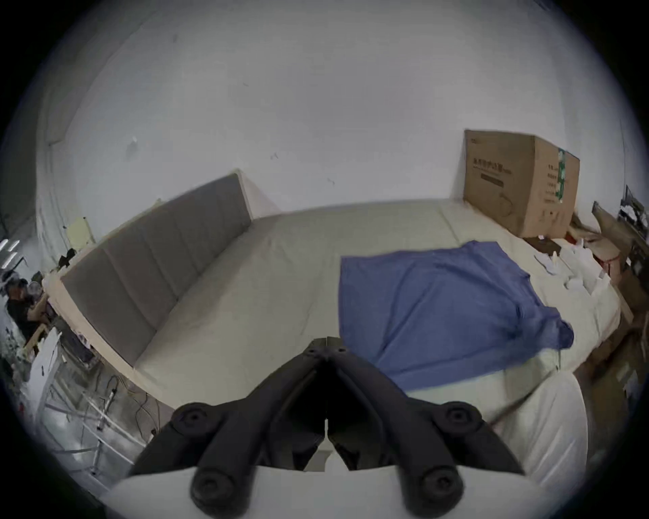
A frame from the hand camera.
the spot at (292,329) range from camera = 43.7 centimetres
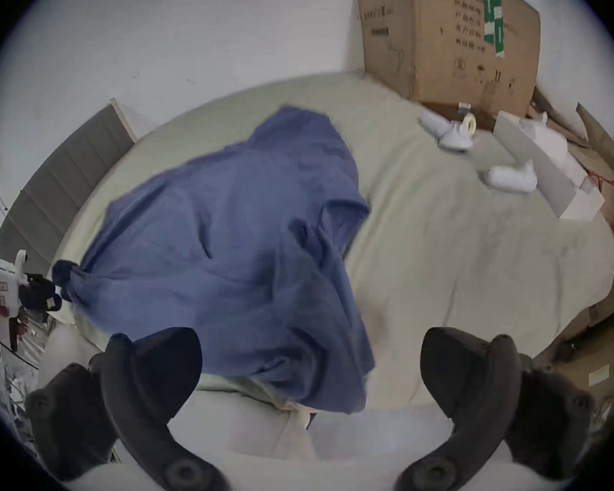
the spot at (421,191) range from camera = 23.4 centimetres
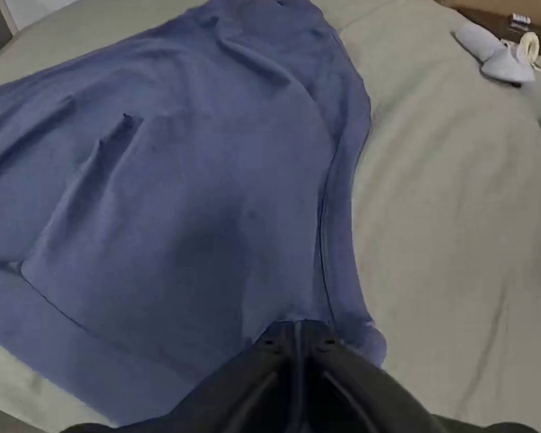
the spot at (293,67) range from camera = 25.7 centimetres
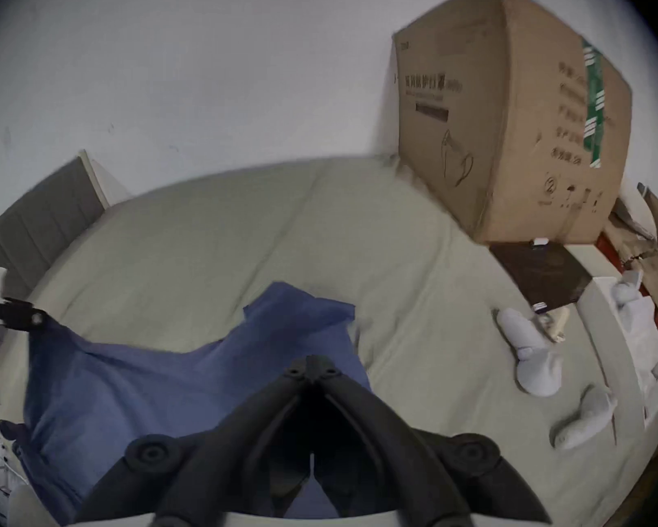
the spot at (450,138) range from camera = 43.0 centimetres
